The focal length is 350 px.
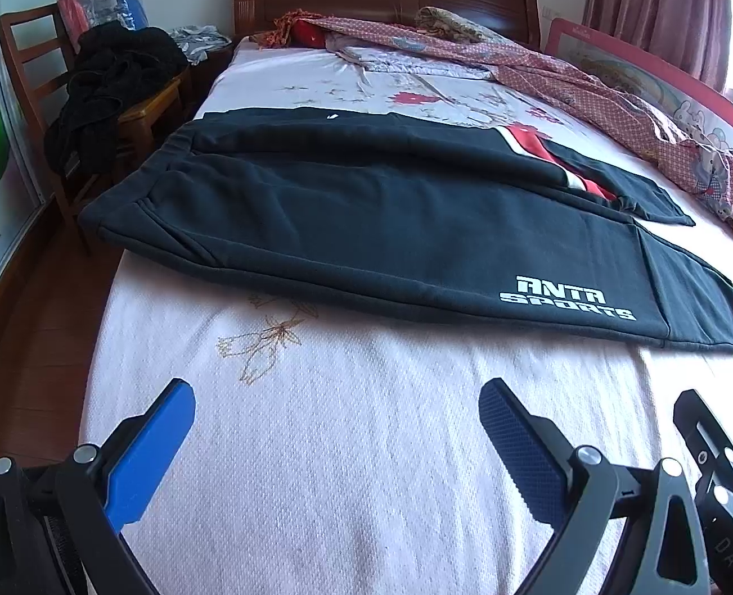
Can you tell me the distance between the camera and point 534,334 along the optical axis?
0.723 feet

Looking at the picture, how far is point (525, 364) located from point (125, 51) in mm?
1055

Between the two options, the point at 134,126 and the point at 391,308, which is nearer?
the point at 391,308

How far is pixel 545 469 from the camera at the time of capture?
70mm

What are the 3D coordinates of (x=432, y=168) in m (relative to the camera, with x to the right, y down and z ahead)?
(0.071, -0.133, 0.340)

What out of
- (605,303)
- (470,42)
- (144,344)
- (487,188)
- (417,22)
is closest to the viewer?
(144,344)

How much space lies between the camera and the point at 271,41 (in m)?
0.987

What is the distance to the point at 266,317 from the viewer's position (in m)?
0.207

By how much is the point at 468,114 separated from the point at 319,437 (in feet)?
1.958

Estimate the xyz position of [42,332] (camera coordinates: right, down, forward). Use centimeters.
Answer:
(-95.5, 11.8, 68.6)

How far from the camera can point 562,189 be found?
0.350 metres

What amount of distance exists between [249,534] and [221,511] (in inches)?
0.68

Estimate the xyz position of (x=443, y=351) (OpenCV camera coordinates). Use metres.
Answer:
(0.046, 0.032, 0.204)

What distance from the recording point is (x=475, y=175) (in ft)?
1.141

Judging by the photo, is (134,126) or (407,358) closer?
(407,358)

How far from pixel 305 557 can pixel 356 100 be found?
627 mm

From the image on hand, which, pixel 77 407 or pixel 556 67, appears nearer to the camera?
pixel 77 407

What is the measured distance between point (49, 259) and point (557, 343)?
1.443 meters

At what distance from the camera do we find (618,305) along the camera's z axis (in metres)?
0.242

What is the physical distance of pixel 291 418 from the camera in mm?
166

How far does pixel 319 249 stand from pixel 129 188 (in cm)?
18.9

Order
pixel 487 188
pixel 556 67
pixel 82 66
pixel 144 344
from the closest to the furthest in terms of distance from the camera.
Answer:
pixel 144 344 → pixel 487 188 → pixel 82 66 → pixel 556 67

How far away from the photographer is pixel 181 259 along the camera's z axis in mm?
204
